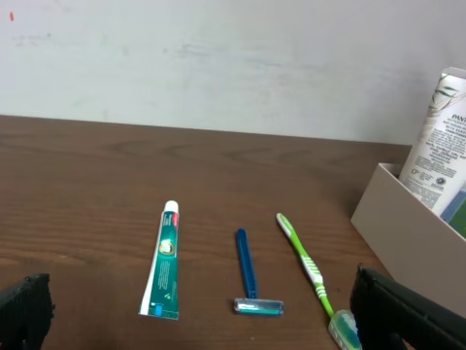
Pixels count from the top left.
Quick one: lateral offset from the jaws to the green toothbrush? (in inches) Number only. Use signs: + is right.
+5
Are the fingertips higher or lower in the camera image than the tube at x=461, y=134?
lower
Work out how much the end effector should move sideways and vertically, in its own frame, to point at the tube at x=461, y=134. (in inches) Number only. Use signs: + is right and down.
[+10, +1]
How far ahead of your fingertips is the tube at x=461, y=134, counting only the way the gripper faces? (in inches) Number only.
8
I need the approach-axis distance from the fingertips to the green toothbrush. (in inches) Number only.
4
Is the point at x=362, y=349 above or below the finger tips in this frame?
below
